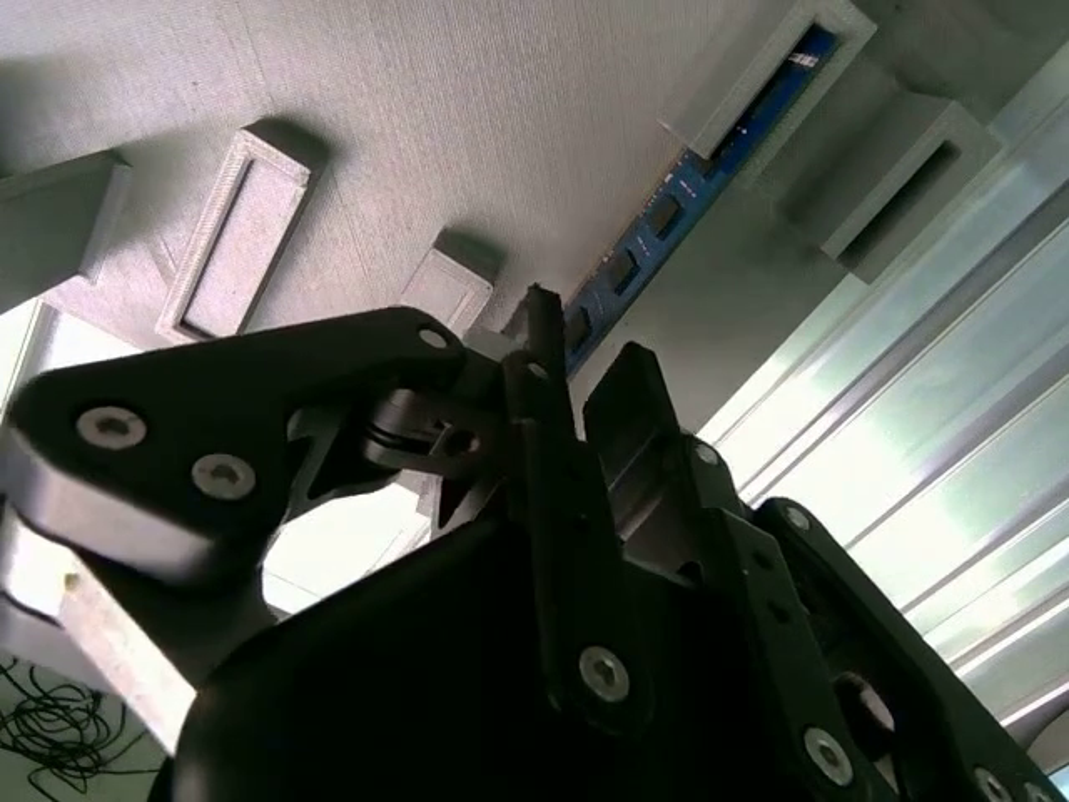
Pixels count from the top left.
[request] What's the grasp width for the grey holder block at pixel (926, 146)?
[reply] 2 cm
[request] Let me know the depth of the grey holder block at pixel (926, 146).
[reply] 13 cm
